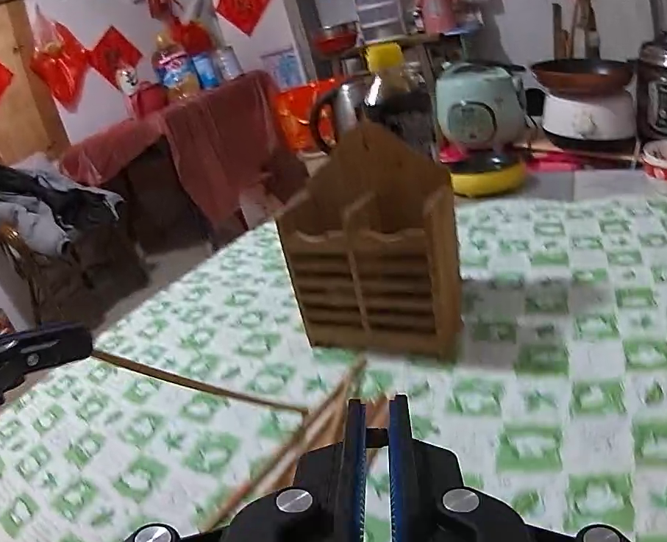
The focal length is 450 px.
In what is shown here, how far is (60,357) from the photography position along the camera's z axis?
199 millimetres

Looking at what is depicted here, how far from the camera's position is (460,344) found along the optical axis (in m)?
0.392

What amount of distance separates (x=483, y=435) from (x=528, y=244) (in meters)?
0.326

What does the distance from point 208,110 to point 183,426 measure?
1.813 m

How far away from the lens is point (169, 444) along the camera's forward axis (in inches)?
13.89

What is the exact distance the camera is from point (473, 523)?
0.063 metres

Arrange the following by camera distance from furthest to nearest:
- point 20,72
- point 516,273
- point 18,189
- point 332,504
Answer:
1. point 20,72
2. point 18,189
3. point 516,273
4. point 332,504

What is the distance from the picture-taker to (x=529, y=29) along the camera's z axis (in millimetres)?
2071

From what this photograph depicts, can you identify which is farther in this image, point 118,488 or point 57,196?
point 57,196

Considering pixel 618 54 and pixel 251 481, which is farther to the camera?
pixel 618 54

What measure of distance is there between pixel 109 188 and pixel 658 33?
2.885 m

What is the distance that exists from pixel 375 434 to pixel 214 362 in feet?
1.206

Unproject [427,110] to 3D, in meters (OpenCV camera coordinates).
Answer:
(0.084, -0.148, 0.392)

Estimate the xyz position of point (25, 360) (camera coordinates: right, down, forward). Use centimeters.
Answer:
(-14.7, 3.9, 17.5)

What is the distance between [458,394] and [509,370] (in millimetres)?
50

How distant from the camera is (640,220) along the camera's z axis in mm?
514

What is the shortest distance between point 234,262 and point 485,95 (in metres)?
0.673

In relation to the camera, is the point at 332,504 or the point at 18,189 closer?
the point at 332,504

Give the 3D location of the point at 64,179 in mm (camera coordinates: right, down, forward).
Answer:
(-1314, -456, 1890)

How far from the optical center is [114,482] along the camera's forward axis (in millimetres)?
317

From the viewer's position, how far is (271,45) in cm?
245.0

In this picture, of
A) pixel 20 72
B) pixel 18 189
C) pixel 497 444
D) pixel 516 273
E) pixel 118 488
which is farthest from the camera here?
pixel 20 72

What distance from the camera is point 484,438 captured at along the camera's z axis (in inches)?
11.24
